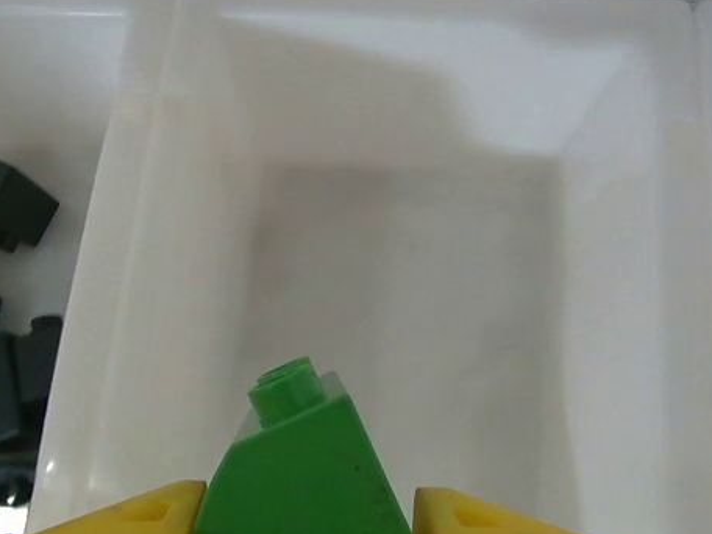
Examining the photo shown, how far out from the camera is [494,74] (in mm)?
162

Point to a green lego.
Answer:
(302, 505)

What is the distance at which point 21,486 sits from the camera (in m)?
0.170

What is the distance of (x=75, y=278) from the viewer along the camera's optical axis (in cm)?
12.9

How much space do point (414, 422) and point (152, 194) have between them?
0.359 feet

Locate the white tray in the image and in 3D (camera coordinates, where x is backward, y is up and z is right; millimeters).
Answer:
(172, 0), at (-147, 65, -45)

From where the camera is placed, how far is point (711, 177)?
133mm

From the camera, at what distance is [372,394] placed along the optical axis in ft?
0.645

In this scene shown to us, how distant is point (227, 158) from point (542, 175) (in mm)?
104

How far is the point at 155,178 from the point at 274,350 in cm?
8.3

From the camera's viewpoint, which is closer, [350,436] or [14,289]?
[350,436]

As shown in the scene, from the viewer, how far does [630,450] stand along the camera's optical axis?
0.134 metres

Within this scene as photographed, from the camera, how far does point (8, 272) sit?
209 mm

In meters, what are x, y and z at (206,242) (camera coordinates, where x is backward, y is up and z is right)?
(-0.156, 0.006, -0.039)

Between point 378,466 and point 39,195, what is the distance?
0.173m

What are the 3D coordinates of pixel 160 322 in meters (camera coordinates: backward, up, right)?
(-0.127, -0.012, -0.041)

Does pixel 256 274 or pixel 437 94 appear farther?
pixel 256 274

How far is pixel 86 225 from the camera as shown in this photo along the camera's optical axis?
13.3cm

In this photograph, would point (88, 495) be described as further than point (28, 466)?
No
